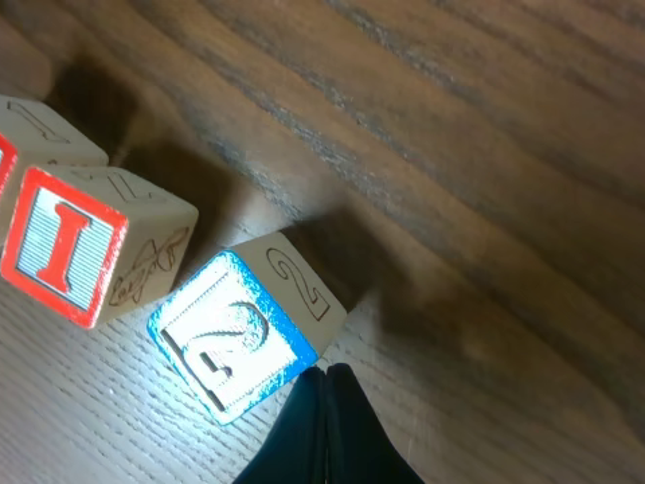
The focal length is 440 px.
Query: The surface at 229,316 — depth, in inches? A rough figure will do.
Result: 4 in
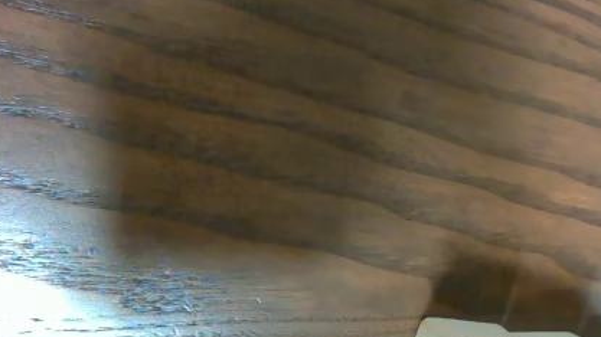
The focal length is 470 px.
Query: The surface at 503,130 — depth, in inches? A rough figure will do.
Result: 5 in
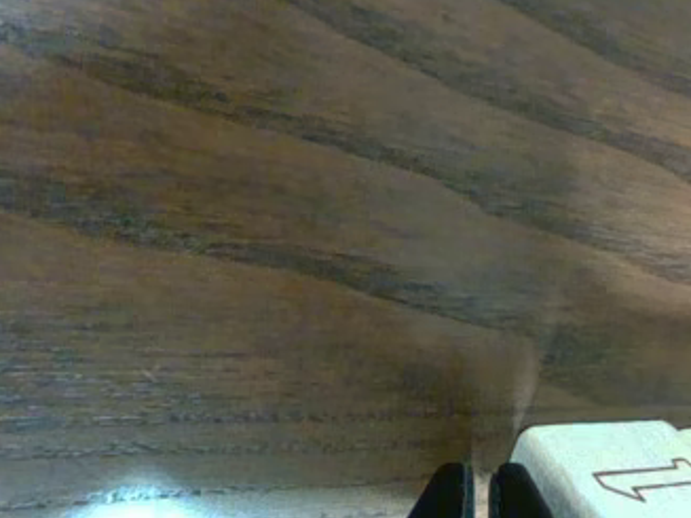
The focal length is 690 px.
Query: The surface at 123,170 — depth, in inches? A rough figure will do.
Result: 3 in
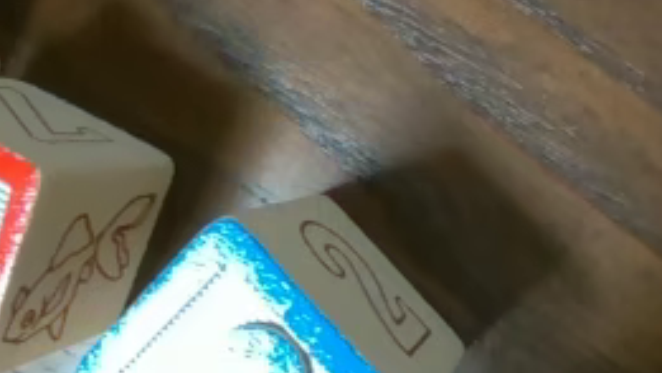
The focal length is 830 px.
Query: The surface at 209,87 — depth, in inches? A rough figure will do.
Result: 5 in
